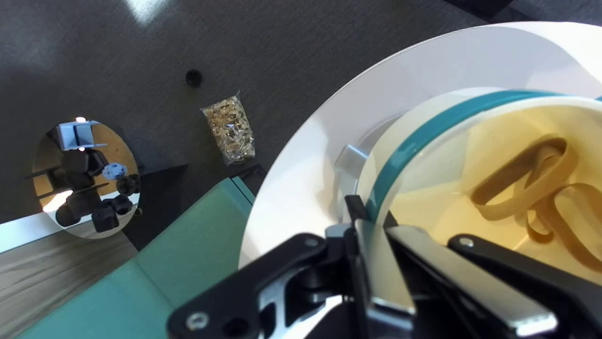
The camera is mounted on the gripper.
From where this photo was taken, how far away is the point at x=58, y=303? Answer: about 1.25 m
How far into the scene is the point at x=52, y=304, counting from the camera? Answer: about 1.23 m
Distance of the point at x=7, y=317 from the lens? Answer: about 1.10 m
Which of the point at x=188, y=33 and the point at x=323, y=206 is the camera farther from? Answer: the point at x=188, y=33
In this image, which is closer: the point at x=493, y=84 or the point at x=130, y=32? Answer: the point at x=493, y=84
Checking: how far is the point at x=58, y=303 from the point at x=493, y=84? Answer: about 1.54 m
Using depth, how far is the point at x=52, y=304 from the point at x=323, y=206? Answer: about 1.41 m
